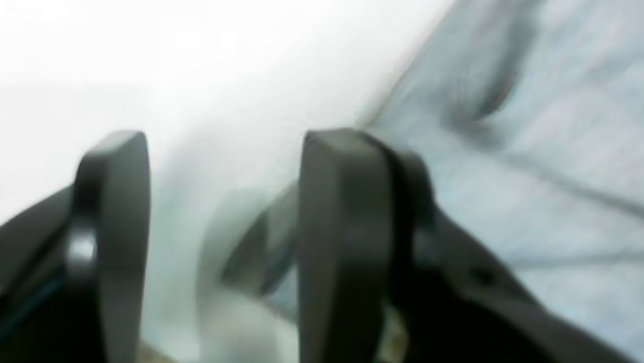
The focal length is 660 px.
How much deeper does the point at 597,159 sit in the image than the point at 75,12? 53 millimeters behind.
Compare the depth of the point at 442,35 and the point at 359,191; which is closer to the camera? It's the point at 359,191.
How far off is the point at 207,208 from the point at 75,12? About 57 millimeters apart.
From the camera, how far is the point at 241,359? The depth is 185 millimeters.
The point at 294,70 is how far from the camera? 164 millimeters.
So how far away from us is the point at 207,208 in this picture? I'd say 169 millimeters.
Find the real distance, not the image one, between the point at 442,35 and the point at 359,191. The distance is about 96 millimeters.
